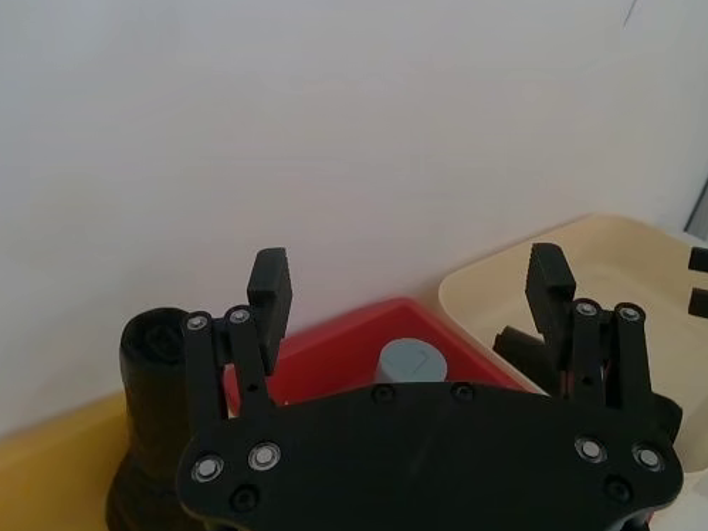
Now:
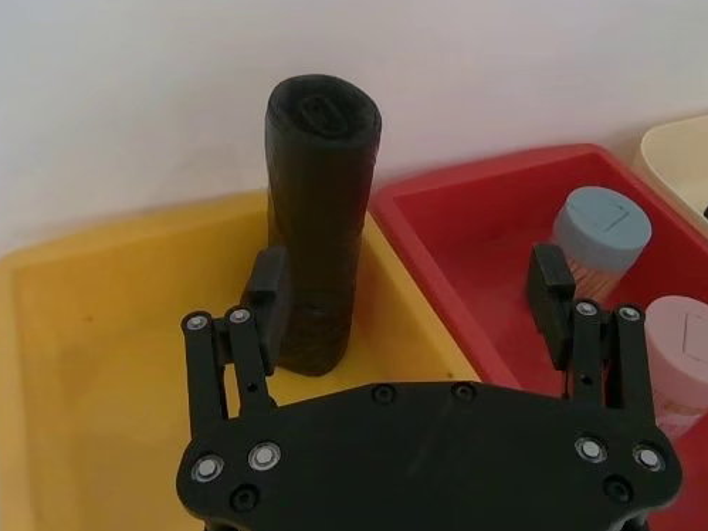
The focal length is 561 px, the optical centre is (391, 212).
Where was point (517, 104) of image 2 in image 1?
[333, 280]
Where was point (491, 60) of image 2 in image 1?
[305, 254]
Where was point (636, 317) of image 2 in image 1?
on the gripper
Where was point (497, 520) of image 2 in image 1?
on the gripper
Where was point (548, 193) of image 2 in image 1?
[374, 343]
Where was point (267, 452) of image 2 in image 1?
on the gripper
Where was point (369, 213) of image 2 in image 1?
hidden
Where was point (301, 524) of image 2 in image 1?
on the gripper
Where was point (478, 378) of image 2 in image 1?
hidden
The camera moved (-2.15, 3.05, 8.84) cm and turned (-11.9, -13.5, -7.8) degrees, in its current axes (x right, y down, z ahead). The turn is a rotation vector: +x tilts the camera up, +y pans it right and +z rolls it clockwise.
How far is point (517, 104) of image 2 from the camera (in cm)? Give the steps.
Match in image 1: (333, 280)
Lens distortion: small
With the camera's turn undone = (333, 280) rotated by (11.9, 13.5, 7.8) degrees = (465, 163)
Disparity in y = 163 - 104 = 59 px
Pixels from centre = 163 - 212 = -49 px
Depth = (focal length · move down - pixels from centre · move ahead) / disparity = (561 · 3.05 - (-49) · 8.84) / 59 = (1711.05 - (-433.16)) / 59 = 2144.21 / 59 = 36.3 cm
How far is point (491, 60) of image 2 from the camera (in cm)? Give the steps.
Match in image 1: (305, 254)
Lens distortion: small
With the camera's turn undone = (305, 254) rotated by (11.9, 13.5, 7.8) degrees = (441, 134)
Disparity in y = 134 - 60 = 74 px
Pixels from centre = 134 - 212 = -78 px
Depth = (focal length · move down - pixels from centre · move ahead) / disparity = (561 · 3.05 - (-78) · 8.84) / 74 = (1711.05 - (-689.52)) / 74 = 2400.57 / 74 = 32.4 cm
